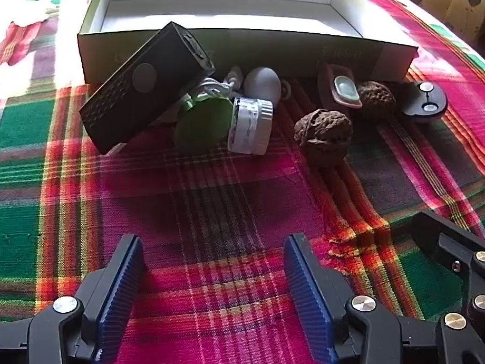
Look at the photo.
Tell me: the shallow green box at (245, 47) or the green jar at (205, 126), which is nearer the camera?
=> the green jar
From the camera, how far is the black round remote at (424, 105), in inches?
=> 7.3 in
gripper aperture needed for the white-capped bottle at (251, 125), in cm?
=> 1.9 cm
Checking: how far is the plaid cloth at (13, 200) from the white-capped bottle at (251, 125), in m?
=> 0.119 m
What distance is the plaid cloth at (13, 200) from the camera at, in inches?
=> 5.3 in
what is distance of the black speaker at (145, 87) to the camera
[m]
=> 0.131 m
